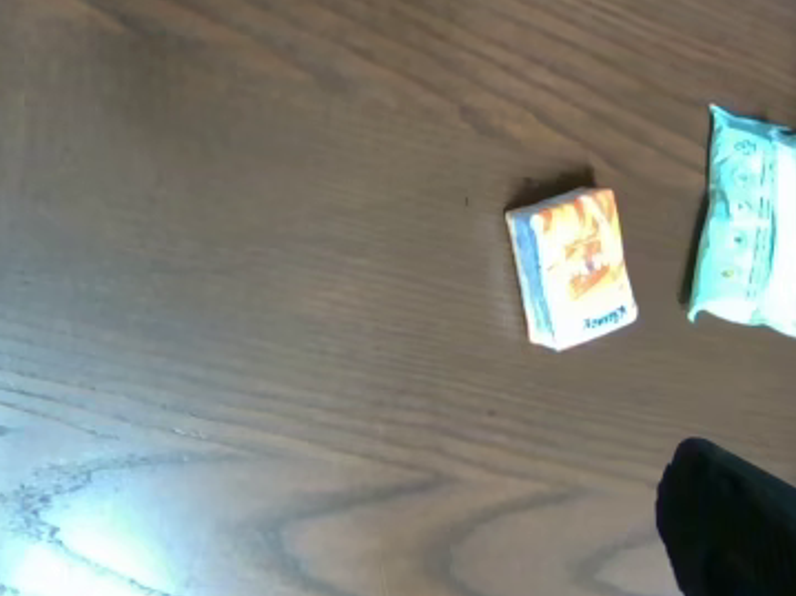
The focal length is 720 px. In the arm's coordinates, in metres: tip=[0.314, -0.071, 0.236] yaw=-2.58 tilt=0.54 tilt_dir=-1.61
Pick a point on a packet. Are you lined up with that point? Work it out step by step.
Packet: at (566, 240)
Spot straight below the gripper: (138, 287)
Offset right in the image: about 0.208 m
Offset up in the image: about 0.022 m
Image right, in the arm's axes = (cos(yaw), sin(yaw)) = (cos(-2.58), sin(-2.58)) = (-0.846, -0.533)
Image up, in the arm's axes = (-sin(yaw), cos(yaw)) = (0.533, -0.846)
Move = offset right * image right + offset up * image up = 0.208 * (-0.846, -0.533) + 0.022 * (0.533, -0.846) = (-0.164, -0.129) m
Goal = tip + move = (0.314, -0.071) + (-0.164, -0.129) = (0.150, -0.200) m
Length of the move = sqrt((-0.164)^2 + (-0.129)^2) = 0.209 m
Lined up (within 0.02 m)? 0.209 >= 0.02, so no
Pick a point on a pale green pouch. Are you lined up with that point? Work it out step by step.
Pale green pouch: at (768, 165)
Spot straight below the gripper: (138, 287)
Offset right in the image: about 0.369 m
Offset up in the image: about 0.066 m
Image right, in the arm's axes = (cos(yaw), sin(yaw)) = (cos(-2.58), sin(-2.58)) = (-0.846, -0.533)
Image up, in the arm's axes = (-sin(yaw), cos(yaw)) = (0.533, -0.846)
Move = offset right * image right + offset up * image up = 0.369 * (-0.846, -0.533) + 0.066 * (0.533, -0.846) = (-0.277, -0.253) m
Goal = tip + move = (0.314, -0.071) + (-0.277, -0.253) = (0.037, -0.324) m
Length of the move = sqrt((-0.277)^2 + (-0.253)^2) = 0.375 m
Lined up (within 0.02 m)? 0.375 >= 0.02, so no
